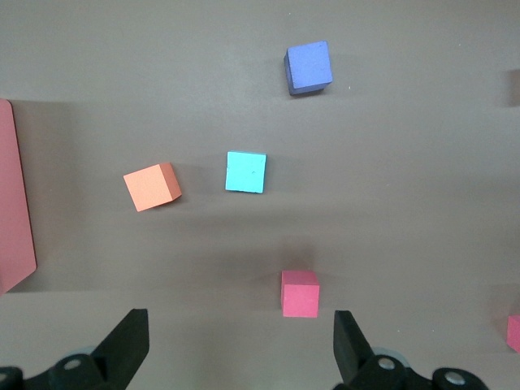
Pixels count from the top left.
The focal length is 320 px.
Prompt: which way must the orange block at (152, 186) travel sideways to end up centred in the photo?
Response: right

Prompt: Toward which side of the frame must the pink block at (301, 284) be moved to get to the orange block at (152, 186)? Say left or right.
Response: left

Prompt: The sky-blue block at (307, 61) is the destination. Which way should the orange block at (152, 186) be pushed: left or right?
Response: right

